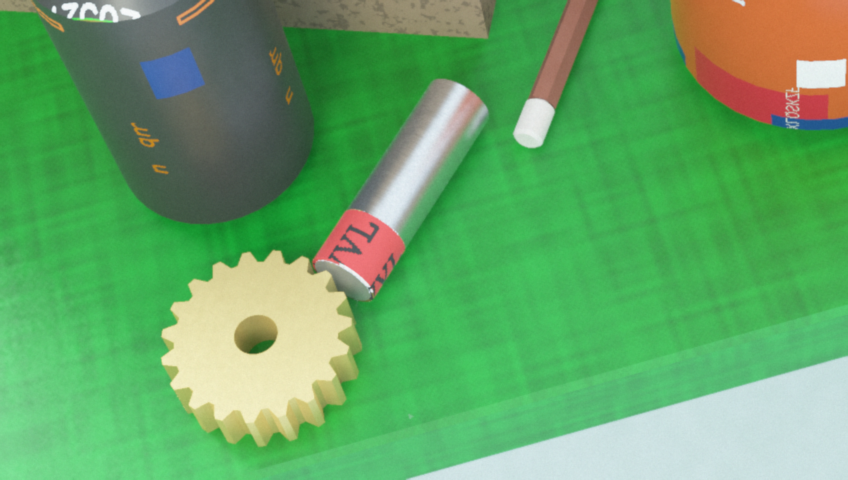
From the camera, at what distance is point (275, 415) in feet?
1.825

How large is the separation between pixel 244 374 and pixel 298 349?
1.7cm

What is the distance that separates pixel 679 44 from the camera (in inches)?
23.83

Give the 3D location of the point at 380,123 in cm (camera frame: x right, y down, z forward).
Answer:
(-1.4, -3.6, 62.1)

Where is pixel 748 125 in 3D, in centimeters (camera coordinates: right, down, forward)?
(9.8, -3.5, 59.9)

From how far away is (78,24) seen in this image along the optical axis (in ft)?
1.714

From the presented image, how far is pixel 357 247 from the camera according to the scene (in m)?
0.574

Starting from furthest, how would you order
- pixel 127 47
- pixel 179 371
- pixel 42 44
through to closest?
pixel 42 44
pixel 179 371
pixel 127 47

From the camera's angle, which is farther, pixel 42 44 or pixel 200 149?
pixel 42 44

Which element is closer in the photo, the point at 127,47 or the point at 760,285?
the point at 127,47

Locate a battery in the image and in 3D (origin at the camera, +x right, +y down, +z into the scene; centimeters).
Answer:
(402, 189), at (-0.6, -1.5, 58.3)

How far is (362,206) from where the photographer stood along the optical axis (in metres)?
0.581

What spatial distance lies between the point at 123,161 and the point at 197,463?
0.093 m

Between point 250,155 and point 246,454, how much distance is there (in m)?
0.087

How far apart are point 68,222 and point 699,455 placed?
67.7 cm

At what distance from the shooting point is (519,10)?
63.5 cm

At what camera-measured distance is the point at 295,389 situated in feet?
1.834

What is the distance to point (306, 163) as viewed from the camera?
0.618 meters
